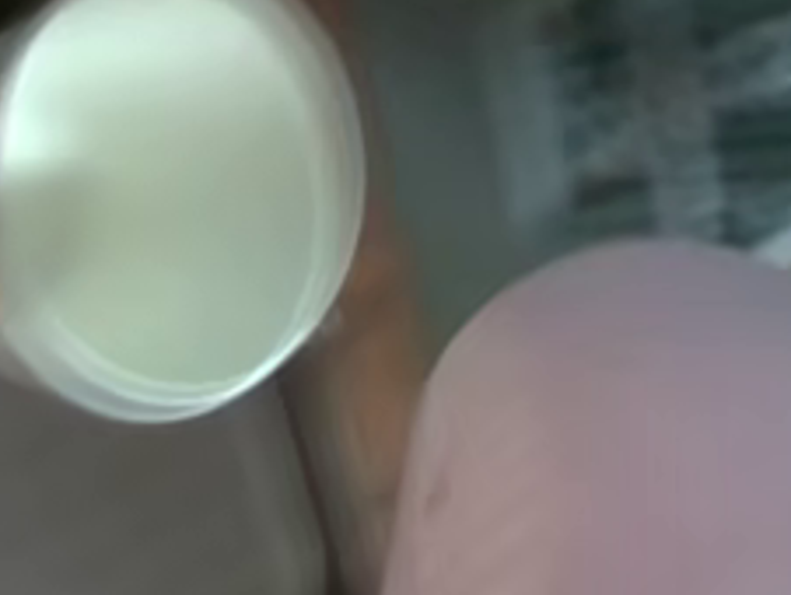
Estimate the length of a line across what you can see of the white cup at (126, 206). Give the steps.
Real size ≈ 7.3 cm
Edge pixels: (8, 31), (249, 388)
Size in the image = sqrt((249 - 8)^2 + (388 - 31)^2) = 431 px
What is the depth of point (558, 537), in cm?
7.9
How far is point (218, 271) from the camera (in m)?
0.223
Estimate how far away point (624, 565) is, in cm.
7.2
